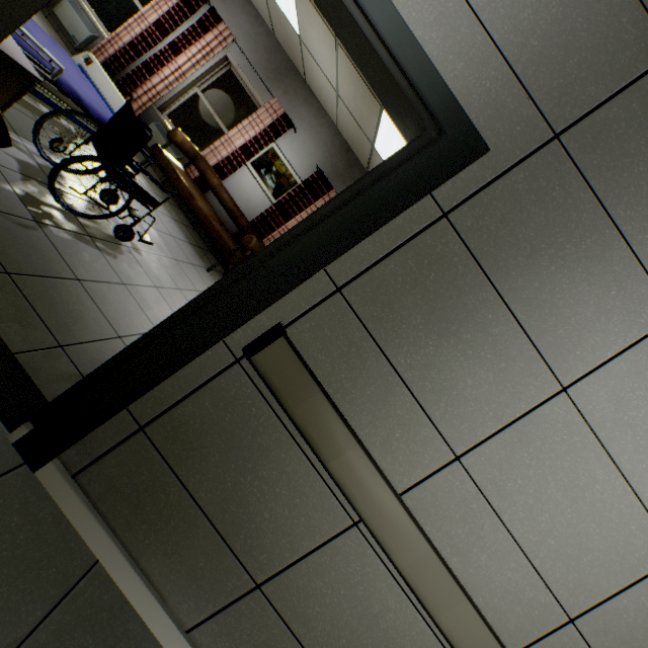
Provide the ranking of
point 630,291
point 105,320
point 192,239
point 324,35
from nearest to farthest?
1. point 630,291
2. point 105,320
3. point 324,35
4. point 192,239

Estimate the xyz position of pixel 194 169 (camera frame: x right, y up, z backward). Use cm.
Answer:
(-239, 286, -600)

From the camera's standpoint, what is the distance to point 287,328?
128 centimetres

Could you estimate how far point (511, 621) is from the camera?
1.32m

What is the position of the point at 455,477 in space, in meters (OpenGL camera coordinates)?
(0.52, -0.61, -1.29)

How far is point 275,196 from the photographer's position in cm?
616

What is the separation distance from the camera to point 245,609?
136 centimetres

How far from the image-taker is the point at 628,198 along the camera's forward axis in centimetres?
120

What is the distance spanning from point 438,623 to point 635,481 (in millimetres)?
949

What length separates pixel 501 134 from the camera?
1202 millimetres

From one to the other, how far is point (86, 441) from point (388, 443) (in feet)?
4.06

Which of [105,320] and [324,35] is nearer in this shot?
[105,320]

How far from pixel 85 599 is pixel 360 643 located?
3.61ft

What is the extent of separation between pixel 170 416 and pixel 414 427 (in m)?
0.98

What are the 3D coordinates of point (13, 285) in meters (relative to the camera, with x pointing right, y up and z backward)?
(-1.73, 0.22, -1.80)

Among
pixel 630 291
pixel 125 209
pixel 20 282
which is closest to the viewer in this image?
pixel 630 291

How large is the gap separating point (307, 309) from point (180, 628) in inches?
56.8

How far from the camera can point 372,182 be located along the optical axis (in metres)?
1.23

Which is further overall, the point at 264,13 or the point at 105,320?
the point at 264,13

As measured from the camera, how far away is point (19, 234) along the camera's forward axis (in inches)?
81.9

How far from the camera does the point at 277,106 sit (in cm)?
593

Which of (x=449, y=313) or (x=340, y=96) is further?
(x=340, y=96)

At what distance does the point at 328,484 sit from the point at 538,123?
62.8 inches
